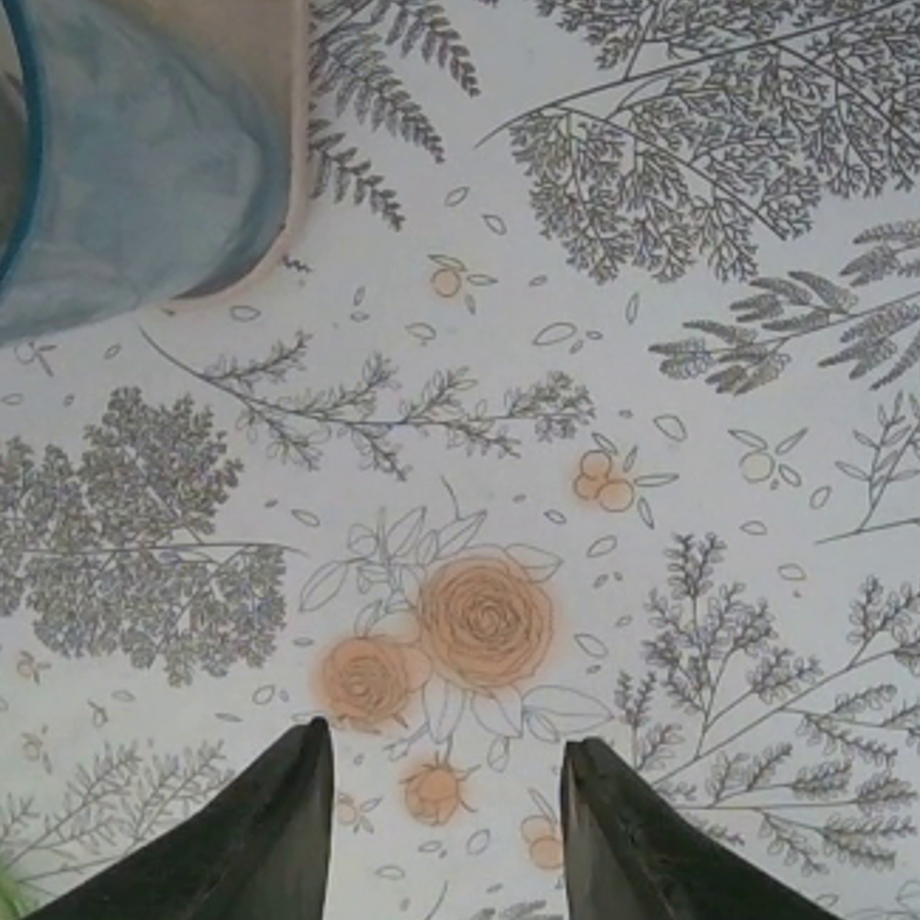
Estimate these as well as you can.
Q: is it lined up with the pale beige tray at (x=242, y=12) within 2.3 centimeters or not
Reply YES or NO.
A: NO
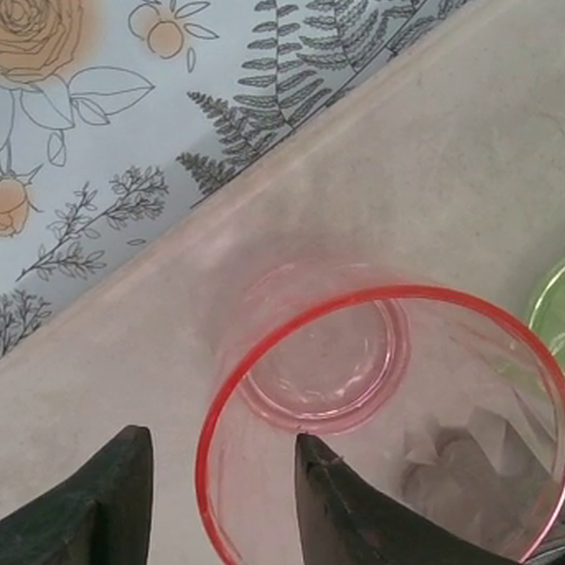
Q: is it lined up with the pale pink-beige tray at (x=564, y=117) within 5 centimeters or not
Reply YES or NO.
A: NO
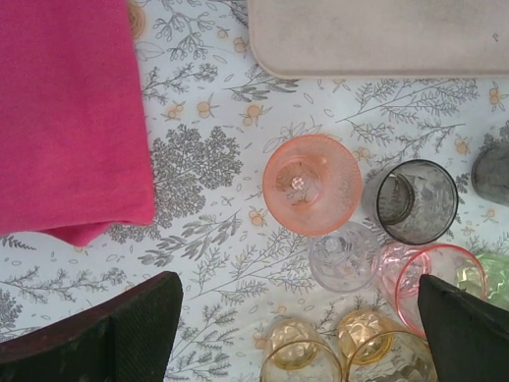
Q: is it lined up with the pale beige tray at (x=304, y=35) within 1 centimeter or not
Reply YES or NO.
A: NO
